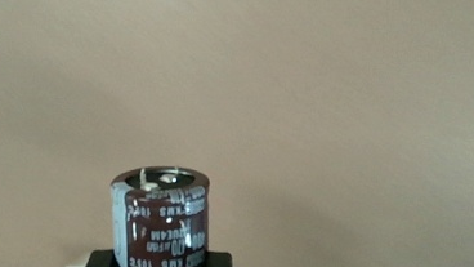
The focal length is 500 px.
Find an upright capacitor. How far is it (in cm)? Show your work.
Location: (160, 252)
Edge pixels: (115, 254), (206, 254)
Size in pixels = 206 − 115 = 91 px
Physical size ≈ 2.8 cm
Depth = focal length × physical size / size in pixels = 500 × 2.8 / 91 = 15.4 cm
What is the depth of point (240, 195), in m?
0.287
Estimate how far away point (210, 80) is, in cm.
28.6
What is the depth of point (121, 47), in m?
0.294
